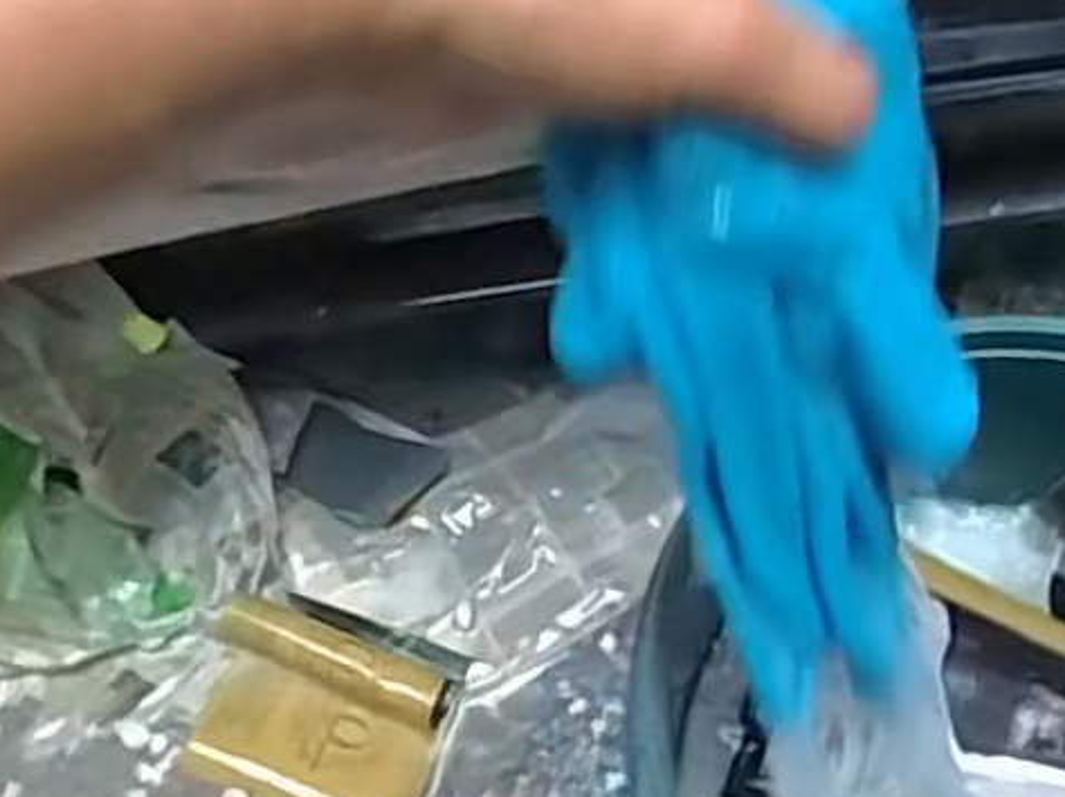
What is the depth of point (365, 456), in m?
0.854
